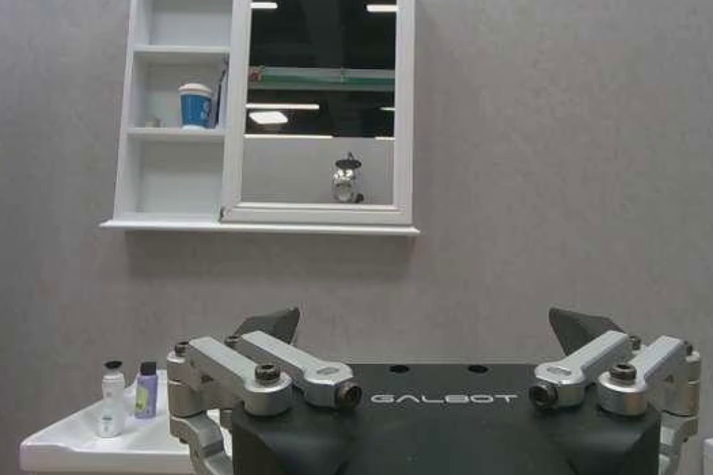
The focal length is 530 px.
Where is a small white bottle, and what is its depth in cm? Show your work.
Location: (112, 420)
Edge pixels: (110, 436), (118, 361)
Size in the image = √((118 − 110)² + (436 − 361)²) = 75 px
Actual size ≈ 14.6 cm
Distance = focal length × actual size ÷ size in the image = 530 × 14.6 ÷ 75 = 103.2 cm
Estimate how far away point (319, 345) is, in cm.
133.0
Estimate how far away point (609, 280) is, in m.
1.34
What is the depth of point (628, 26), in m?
1.40
